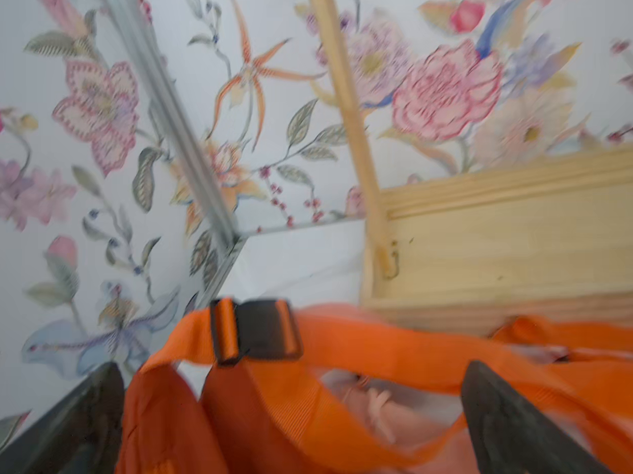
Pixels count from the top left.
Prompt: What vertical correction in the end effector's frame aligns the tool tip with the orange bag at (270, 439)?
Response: 0.144 m down

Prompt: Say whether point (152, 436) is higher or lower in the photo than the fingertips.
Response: lower

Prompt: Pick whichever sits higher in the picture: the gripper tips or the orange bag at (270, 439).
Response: the gripper tips

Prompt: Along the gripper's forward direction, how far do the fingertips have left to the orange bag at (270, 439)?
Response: 0.065 m

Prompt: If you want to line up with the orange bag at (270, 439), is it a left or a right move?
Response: left

